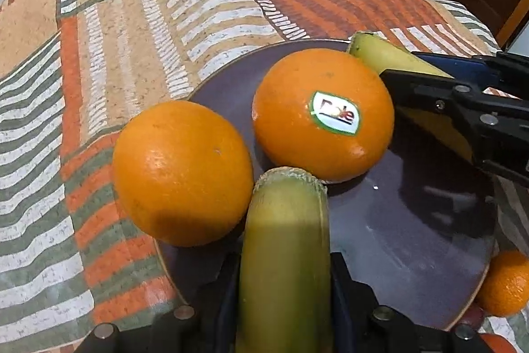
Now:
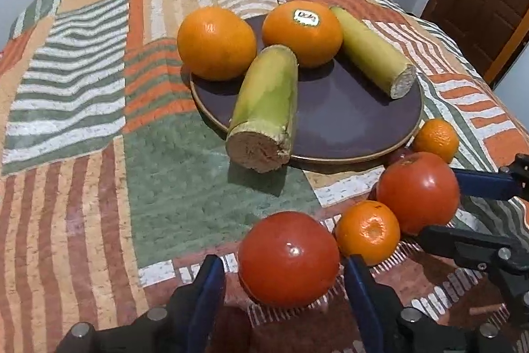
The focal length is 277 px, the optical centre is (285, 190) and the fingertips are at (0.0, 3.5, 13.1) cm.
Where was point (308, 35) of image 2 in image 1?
[341, 148]
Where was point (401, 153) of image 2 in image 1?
[466, 322]
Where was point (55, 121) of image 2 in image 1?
[17, 288]
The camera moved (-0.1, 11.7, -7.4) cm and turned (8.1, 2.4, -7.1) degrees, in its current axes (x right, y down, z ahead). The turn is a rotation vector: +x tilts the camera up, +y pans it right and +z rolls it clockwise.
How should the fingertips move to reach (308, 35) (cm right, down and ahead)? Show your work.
In image 1: (341, 148)
Lens distortion: too large to triangulate
Depth ~ 18.2 cm
Right of the camera ~ 1.7 cm
Down from the camera ~ -11.5 cm
Offset = (right, down, depth) - fingertips = (1.7, -11.5, 18.2) - (0.0, 3.5, 13.1) = (1.7, -15.0, 5.1) cm
Between the fingers? no
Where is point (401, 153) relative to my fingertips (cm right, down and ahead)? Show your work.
In image 1: (466, 322)
Lens distortion: too large to triangulate
Depth ~ 17.5 cm
Right of the camera ~ 7.8 cm
Down from the camera ~ -2.5 cm
Offset = (right, down, depth) - fingertips = (7.8, -2.5, 17.5) - (0.0, 3.5, 13.1) = (7.8, -6.0, 4.4) cm
Between the fingers? no
